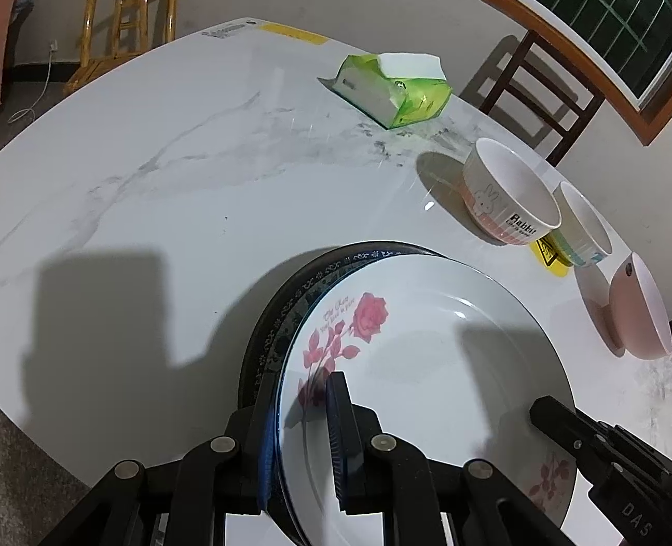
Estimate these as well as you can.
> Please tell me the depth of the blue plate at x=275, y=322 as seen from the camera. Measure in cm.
Around 14.4 cm
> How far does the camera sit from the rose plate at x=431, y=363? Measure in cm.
Around 16.1 cm
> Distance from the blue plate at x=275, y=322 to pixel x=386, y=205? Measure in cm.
Around 16.3 cm
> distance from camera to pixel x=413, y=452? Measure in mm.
Around 72 mm
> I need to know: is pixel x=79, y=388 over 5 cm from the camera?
Yes
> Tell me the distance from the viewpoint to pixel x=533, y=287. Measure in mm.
Around 286 mm
